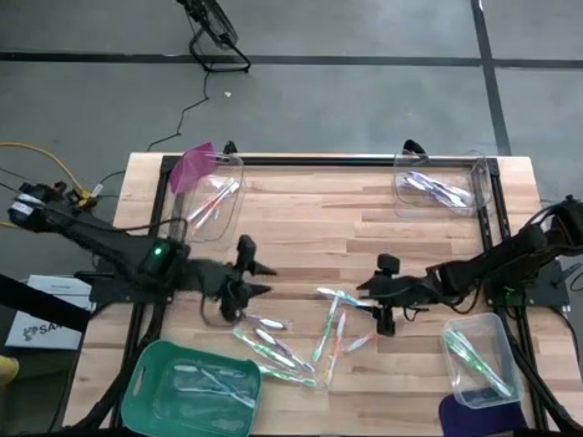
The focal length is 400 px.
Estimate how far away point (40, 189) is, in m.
0.728
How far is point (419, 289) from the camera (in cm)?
77.4
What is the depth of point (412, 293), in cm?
78.0
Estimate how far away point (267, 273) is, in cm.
83.2
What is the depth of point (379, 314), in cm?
90.0
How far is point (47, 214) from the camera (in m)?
0.675
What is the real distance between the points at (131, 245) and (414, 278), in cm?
53.1
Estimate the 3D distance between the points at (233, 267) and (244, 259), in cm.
4.3
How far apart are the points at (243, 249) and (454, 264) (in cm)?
42.4
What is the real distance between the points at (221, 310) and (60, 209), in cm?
34.8
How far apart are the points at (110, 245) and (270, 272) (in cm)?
30.6
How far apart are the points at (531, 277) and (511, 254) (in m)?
0.217
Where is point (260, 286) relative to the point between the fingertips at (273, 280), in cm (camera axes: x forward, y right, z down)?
-0.6, -2.6, 1.3
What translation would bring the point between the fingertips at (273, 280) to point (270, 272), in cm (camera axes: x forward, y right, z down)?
-2.4, -0.2, -2.2
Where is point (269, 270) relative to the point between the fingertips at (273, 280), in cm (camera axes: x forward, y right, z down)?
-2.3, -0.5, -2.4
